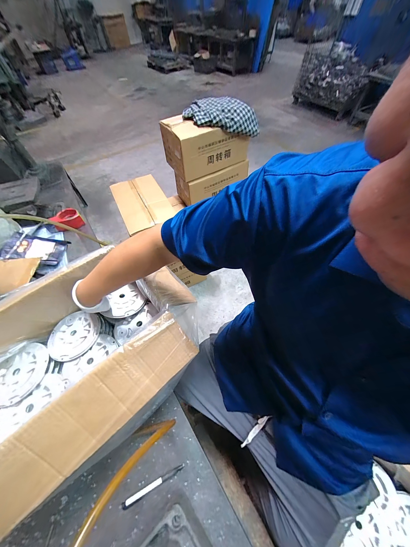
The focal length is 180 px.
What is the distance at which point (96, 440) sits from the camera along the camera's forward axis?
0.337m

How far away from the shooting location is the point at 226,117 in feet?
2.839

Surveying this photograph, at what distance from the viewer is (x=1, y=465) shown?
28.9 cm

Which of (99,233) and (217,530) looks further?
(99,233)

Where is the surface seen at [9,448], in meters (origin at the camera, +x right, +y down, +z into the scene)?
(-0.311, 0.279, 0.294)

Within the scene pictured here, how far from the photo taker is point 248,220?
0.699 ft

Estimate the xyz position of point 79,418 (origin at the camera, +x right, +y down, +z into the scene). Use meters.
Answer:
(-0.225, 0.260, 0.330)

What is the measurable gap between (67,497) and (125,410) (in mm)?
273

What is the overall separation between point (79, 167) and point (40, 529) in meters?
2.795

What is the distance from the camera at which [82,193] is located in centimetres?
200.9

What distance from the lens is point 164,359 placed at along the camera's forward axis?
397 millimetres

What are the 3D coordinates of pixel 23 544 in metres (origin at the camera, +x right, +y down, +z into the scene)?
(-0.365, 0.545, 0.371)

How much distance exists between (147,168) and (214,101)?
1.658 meters

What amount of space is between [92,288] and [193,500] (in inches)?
19.97

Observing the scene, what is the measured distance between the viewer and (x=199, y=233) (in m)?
0.265

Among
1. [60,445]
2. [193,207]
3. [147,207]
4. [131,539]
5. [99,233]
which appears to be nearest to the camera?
[193,207]

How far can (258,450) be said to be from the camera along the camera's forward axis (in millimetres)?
442

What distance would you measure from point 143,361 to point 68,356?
24.1 cm

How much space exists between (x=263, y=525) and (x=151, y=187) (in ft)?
4.911

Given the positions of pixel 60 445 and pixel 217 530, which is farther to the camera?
pixel 217 530

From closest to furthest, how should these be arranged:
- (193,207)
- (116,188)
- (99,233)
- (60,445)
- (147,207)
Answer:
(193,207), (60,445), (147,207), (116,188), (99,233)

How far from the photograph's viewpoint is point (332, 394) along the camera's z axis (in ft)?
0.824
